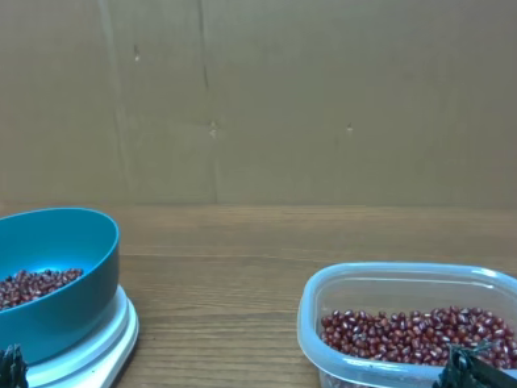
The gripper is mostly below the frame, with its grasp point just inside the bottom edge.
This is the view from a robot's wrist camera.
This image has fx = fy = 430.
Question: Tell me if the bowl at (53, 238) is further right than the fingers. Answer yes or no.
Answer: No

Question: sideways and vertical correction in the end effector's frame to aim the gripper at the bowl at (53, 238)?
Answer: 17.9 centimeters left, 12.0 centimeters down

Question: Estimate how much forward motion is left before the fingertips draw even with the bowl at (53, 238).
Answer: 29.3 centimeters

